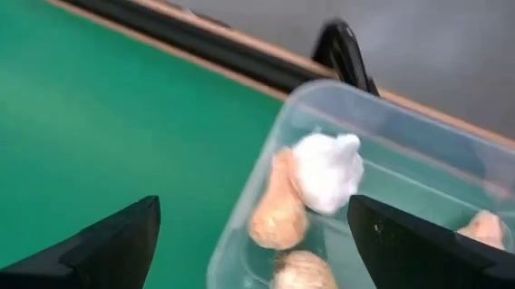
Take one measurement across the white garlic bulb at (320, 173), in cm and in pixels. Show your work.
Real span ≈ 4.5 cm
Edges: (295, 176), (362, 169)
Span in pixels = √((362 − 295)² + (176 − 169)²) = 67 px
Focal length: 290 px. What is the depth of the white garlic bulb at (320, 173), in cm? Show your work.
Depth = focal length × real span / span in pixels = 290 × 4.5 / 67 = 19.5 cm
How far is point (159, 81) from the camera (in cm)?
27.2
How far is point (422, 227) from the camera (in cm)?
7.5
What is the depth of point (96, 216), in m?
0.252
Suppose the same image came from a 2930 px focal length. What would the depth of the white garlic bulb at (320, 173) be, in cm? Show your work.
Depth = focal length × real span / span in pixels = 2930 × 4.5 / 67 = 196.8 cm
